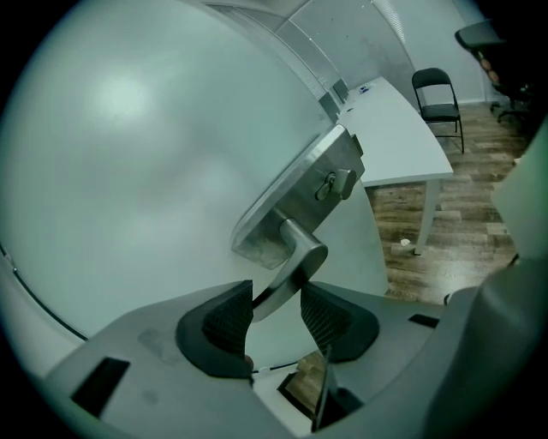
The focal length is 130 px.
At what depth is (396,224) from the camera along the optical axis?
824mm

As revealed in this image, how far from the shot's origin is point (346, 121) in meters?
0.82

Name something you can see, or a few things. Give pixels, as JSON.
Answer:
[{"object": "steel lock plate", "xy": [300, 193]}, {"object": "lever handle", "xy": [294, 256]}]

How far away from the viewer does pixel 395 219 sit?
0.85m

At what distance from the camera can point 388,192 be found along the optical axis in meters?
1.00
